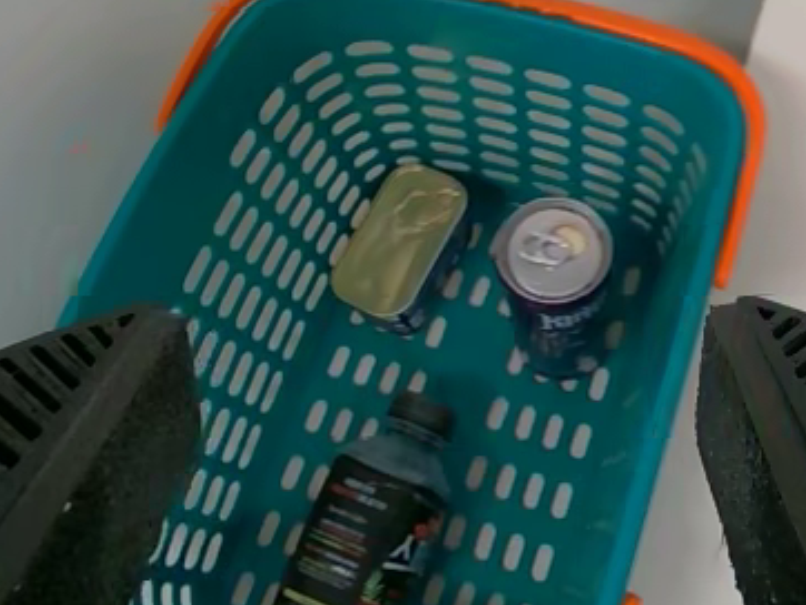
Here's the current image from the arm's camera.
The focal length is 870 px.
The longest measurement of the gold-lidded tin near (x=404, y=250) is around 4 inches.
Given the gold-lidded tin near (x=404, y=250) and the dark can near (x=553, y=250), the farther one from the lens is the gold-lidded tin.
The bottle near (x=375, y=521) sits 18 inches from the camera.
